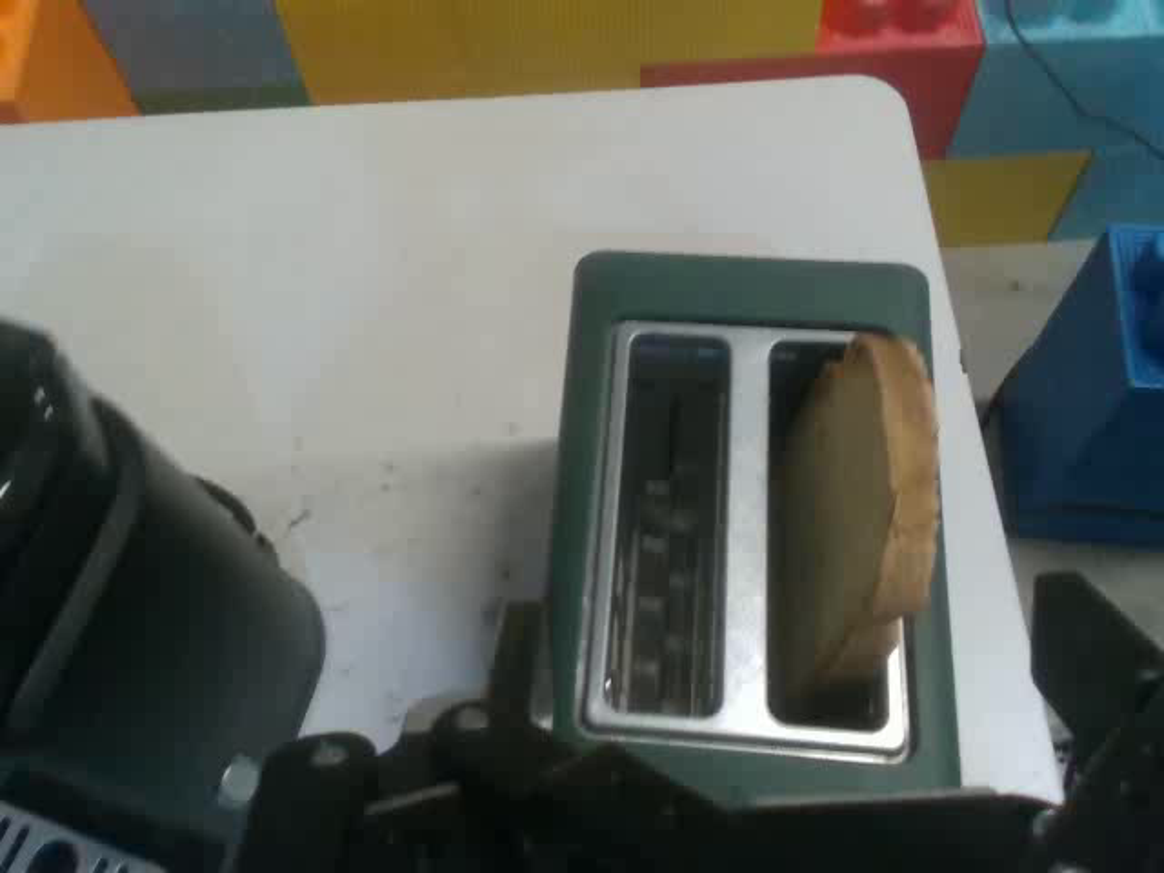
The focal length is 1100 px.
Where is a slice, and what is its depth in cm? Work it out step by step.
Position in the image: (873, 508)
Edge pixels: (856, 684), (862, 334)
Size in pixels = √((862 - 856)² + (684 - 334)²) = 350 px
Physical size ≈ 10.6 cm
Distance from the camera = focal length · physical size / size in pixels = 1100 · 10.6 / 350 = 33.3 cm
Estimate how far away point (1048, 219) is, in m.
1.220
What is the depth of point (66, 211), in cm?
60.7
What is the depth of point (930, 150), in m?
1.122
